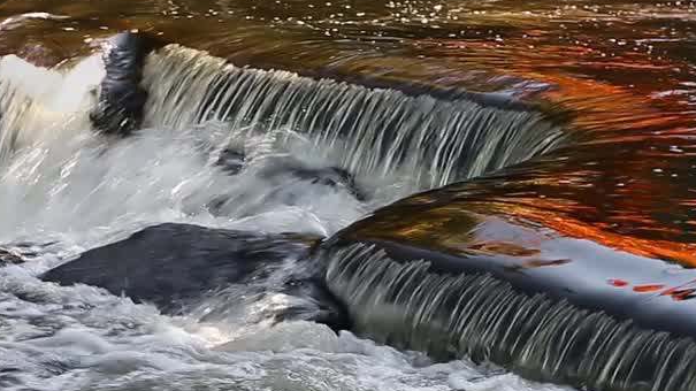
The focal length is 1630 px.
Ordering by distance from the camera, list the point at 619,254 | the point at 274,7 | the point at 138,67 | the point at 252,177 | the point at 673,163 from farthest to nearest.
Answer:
the point at 274,7, the point at 138,67, the point at 252,177, the point at 673,163, the point at 619,254

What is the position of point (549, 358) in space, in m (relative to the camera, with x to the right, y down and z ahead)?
(0.67, 0.54, 5.44)

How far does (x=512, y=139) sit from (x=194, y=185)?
1.88m

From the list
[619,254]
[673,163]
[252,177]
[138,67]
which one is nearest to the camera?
[619,254]

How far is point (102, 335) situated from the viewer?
20.6 feet

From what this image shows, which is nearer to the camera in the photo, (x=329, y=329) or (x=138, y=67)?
(x=329, y=329)

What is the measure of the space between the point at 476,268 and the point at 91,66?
17.1 feet

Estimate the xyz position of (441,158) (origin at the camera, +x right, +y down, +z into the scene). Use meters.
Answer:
(0.48, -0.19, 8.34)

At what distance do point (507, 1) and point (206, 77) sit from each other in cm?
396

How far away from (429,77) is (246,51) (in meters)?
1.63

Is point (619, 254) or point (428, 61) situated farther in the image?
point (428, 61)

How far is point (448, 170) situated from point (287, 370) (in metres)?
2.66

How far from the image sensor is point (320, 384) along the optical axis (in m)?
5.64

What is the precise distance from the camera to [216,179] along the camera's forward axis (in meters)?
8.91

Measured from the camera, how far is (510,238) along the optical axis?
5.99 m

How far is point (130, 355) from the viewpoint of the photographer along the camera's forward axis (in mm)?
6028

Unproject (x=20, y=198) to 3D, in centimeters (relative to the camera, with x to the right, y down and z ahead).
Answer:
(-195, 2, 968)

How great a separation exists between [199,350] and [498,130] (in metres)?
2.64

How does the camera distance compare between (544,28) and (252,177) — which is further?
(544,28)

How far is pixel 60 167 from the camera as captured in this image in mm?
9781

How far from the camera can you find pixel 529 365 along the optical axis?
548cm

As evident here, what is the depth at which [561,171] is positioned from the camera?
6945 mm

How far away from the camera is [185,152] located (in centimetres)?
933
